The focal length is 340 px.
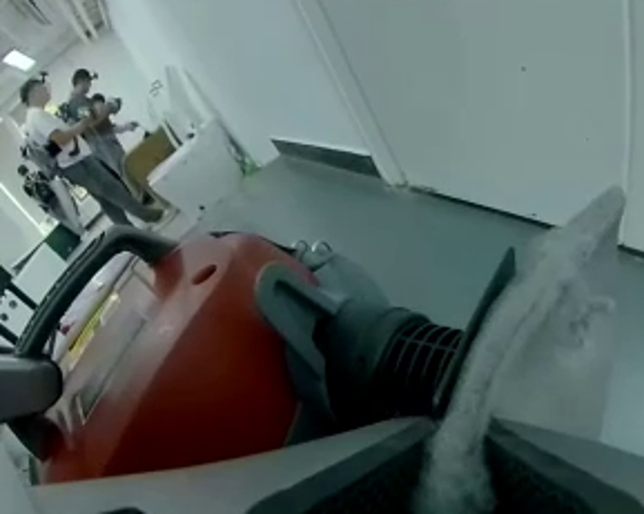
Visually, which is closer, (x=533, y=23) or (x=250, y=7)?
(x=533, y=23)

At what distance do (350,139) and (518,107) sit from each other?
62.9 centimetres

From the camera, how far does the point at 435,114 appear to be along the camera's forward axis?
1.944 feet

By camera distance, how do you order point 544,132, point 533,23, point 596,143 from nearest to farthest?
point 533,23, point 596,143, point 544,132

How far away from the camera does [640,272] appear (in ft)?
1.238

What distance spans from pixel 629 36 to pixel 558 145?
0.204 m

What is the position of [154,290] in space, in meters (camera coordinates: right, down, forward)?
(-0.090, 0.017, 0.188)

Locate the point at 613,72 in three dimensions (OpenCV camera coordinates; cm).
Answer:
(31.6, -22.7, 25.8)

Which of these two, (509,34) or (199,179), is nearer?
(509,34)

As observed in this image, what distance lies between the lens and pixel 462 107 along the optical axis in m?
0.520

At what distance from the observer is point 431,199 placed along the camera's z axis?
2.659ft

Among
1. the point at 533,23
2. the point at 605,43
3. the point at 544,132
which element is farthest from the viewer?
the point at 544,132

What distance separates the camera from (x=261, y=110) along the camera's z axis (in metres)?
1.492

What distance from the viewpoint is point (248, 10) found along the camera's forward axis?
0.918 meters

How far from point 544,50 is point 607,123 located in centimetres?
13.0

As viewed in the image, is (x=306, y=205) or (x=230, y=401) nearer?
(x=230, y=401)

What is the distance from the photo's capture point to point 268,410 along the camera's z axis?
14.8 centimetres

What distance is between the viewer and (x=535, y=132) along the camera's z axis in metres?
0.423

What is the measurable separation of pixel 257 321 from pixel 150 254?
10.3 centimetres

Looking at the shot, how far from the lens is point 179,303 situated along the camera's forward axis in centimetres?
15.8

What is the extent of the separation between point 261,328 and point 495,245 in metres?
0.578

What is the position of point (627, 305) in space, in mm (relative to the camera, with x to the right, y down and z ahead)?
(458, 83, 370)

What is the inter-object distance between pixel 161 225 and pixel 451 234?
9.959 ft
